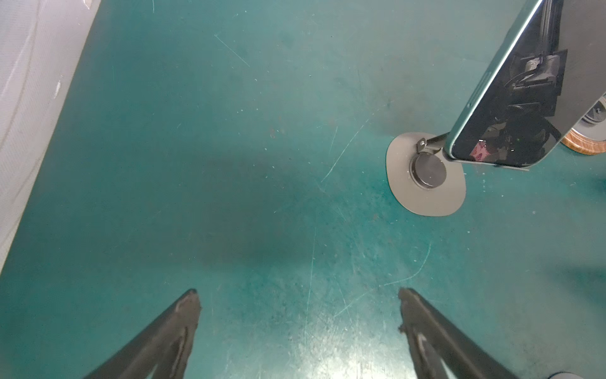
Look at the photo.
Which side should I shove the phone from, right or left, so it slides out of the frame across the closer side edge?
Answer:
Left.
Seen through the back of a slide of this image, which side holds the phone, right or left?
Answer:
Left.
